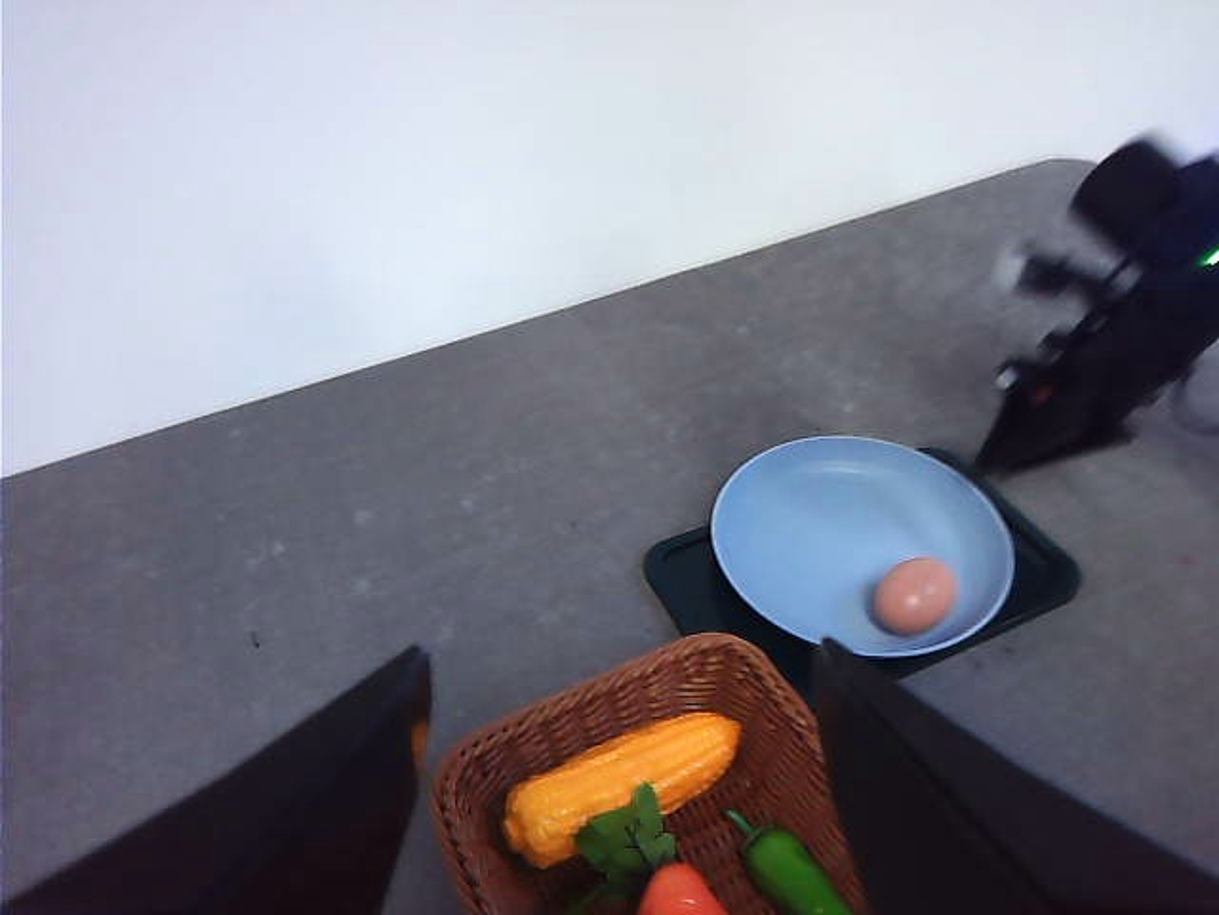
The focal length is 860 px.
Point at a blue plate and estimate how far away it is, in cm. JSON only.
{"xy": [814, 515], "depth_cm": 65.9}
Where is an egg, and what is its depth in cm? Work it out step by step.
Position in the image: (917, 591)
Edge pixels: (885, 625), (945, 565)
Size in pixels = sqrt((945 - 885)**2 + (625 - 565)**2) = 85 px
True size ~ 5.9 cm
Distance = focal length * true size / size in pixels = 860 * 5.9 / 85 = 59.7 cm
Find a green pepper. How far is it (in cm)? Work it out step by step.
Position in the image: (785, 872)
Edge pixels: (757, 886), (807, 848)
Size in pixels = sqrt((807 - 757)**2 + (886 - 848)**2) = 63 px
True size ~ 3.1 cm
Distance = focal length * true size / size in pixels = 860 * 3.1 / 63 = 42.3 cm
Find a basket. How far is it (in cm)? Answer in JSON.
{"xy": [713, 671], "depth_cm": 50.4}
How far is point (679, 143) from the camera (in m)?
0.858
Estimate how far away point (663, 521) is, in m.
0.670
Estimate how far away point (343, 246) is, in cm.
76.8
